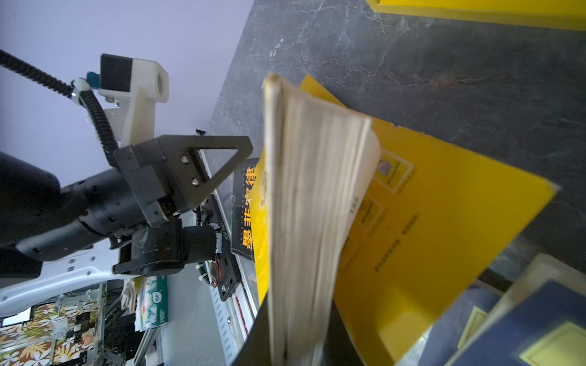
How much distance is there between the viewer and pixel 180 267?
327 mm

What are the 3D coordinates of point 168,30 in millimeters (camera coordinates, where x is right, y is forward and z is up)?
(-261, 420, 280)

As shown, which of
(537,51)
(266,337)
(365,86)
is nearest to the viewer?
(266,337)

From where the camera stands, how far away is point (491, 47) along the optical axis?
0.478 feet

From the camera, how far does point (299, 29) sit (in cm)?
30.4

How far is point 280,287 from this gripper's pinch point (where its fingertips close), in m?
0.041

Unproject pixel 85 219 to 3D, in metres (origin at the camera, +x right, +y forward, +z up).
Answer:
(-0.184, 0.179, -0.035)

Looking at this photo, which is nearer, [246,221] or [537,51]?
[537,51]

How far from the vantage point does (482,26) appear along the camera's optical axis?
150mm

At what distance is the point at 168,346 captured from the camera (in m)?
0.584

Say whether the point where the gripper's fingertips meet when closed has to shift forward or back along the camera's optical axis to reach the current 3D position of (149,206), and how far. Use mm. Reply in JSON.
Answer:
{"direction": "forward", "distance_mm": 73}

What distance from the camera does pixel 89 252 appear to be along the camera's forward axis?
0.306 m

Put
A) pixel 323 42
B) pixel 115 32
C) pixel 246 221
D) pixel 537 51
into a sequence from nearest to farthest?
1. pixel 537 51
2. pixel 323 42
3. pixel 246 221
4. pixel 115 32

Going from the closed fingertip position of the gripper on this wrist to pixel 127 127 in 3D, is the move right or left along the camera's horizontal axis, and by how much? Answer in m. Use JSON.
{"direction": "left", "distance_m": 0.147}

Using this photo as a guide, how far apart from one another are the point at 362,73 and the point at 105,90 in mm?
243

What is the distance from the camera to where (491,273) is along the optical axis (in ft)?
0.443

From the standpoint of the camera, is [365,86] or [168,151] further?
[365,86]

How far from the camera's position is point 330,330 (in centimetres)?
6.5

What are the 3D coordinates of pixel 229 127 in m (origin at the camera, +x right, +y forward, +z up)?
(-0.144, 0.442, 0.098)

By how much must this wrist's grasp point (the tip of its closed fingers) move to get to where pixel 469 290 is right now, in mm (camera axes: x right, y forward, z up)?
(112, 38, -18)

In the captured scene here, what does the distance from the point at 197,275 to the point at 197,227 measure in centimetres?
16.7

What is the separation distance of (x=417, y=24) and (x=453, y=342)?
0.235 metres

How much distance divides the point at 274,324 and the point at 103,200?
20.3 centimetres

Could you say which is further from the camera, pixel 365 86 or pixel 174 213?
pixel 365 86

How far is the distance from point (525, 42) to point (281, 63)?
274 mm

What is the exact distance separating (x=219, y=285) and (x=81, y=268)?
19.9 cm

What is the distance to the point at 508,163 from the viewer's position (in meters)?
0.133
